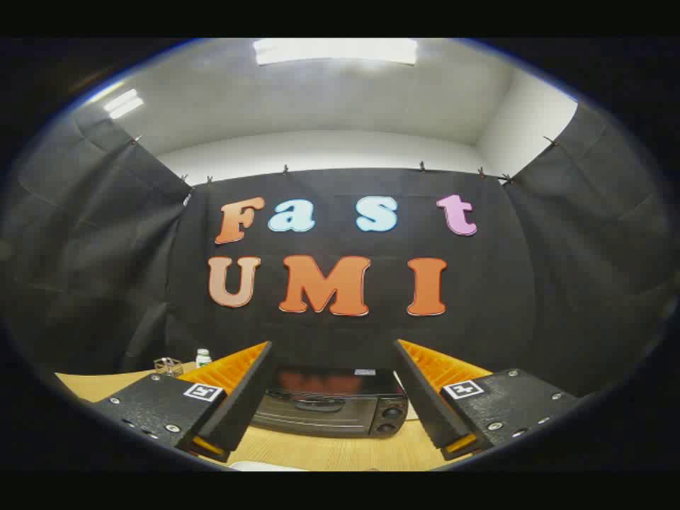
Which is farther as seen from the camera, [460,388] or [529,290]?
[529,290]

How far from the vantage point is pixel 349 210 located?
1003 millimetres

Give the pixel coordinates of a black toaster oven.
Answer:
(329, 403)

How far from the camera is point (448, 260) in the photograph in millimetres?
898

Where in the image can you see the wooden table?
[329, 450]

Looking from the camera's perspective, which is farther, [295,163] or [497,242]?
[295,163]

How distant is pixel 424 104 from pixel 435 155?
646 mm

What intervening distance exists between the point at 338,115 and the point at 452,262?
2.00 m

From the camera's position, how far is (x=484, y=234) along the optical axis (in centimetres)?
92.2

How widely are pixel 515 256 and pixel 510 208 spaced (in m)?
0.30

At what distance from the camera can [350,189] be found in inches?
40.99

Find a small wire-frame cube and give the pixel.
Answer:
(167, 365)

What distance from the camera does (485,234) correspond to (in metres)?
0.92

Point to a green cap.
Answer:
[202,356]

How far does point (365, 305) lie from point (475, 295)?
0.47 meters

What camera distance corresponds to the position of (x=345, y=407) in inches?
12.83

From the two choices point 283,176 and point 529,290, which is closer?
point 529,290

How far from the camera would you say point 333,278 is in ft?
2.98

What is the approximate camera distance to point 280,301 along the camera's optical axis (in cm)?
90.4

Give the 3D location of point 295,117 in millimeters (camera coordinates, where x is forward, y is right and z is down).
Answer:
(1916, -432, -1602)

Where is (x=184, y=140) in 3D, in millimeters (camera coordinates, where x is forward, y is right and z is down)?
(1918, -1789, -1564)
